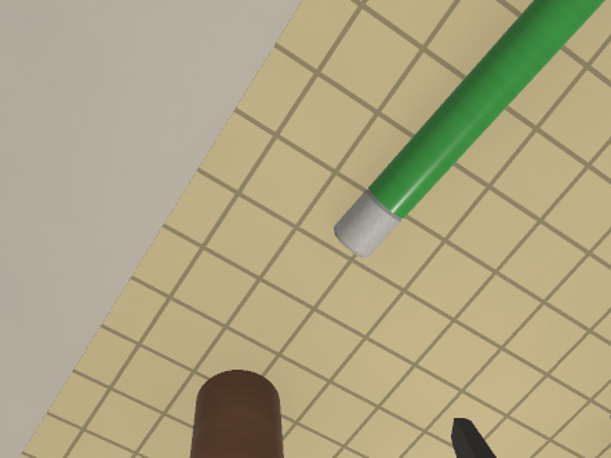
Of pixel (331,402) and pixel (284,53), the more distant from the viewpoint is pixel (331,402).
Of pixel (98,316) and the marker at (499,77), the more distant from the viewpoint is pixel (98,316).
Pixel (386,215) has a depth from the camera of seventeen centimetres.
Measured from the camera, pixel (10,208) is seventeen centimetres away.
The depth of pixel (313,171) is seventeen centimetres.
